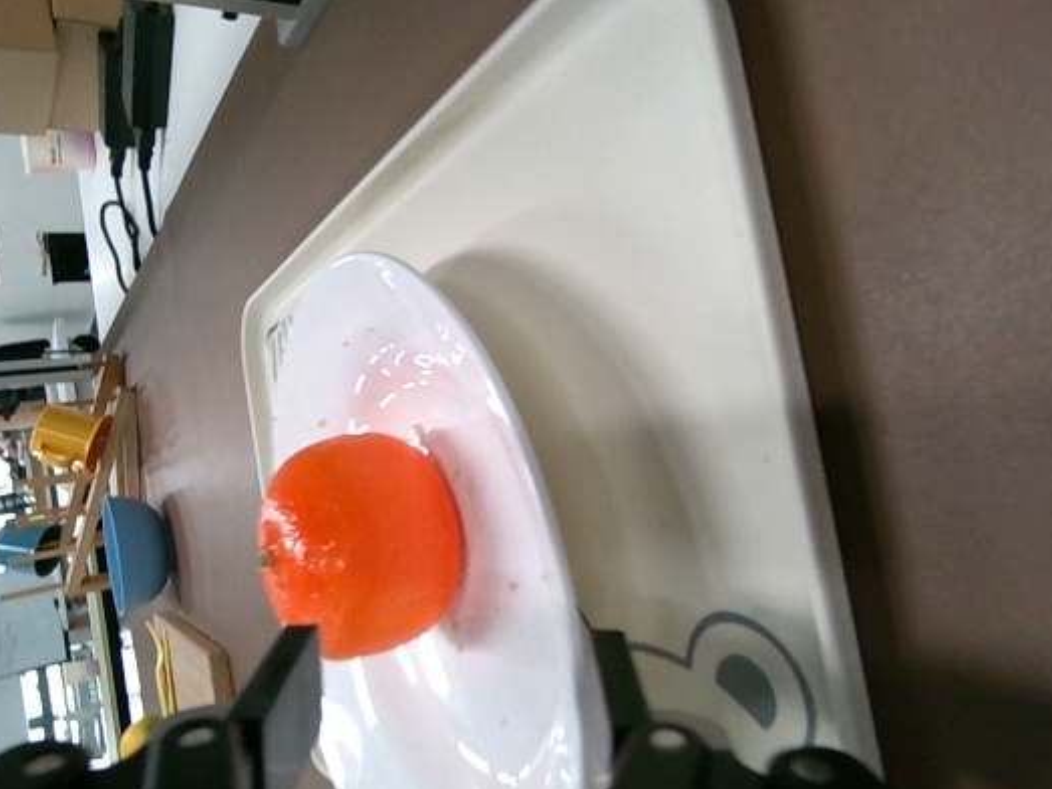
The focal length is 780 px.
Determine the physical width of the orange at pixel (x=363, y=532). In cm, please. Just the number.
6.3

